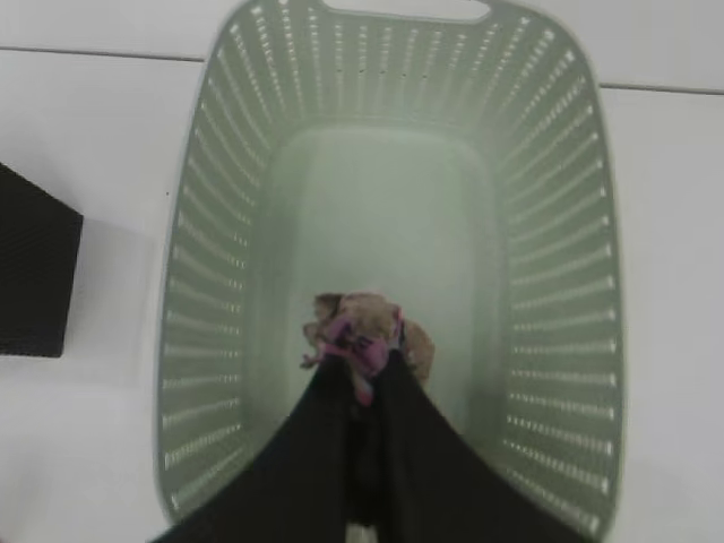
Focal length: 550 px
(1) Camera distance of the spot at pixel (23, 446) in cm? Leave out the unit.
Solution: 25.9
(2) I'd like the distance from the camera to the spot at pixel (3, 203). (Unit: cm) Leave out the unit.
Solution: 21.9
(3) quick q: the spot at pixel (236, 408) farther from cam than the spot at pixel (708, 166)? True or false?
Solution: False.
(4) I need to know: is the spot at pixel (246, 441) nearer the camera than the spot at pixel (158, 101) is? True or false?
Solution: True.
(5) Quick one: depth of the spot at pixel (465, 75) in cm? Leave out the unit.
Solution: 26.4
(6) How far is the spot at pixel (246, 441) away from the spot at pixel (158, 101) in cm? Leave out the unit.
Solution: 18.4
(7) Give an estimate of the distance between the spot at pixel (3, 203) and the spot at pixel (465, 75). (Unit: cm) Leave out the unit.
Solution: 20.5
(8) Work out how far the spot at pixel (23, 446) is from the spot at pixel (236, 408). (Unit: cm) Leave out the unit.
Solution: 10.2
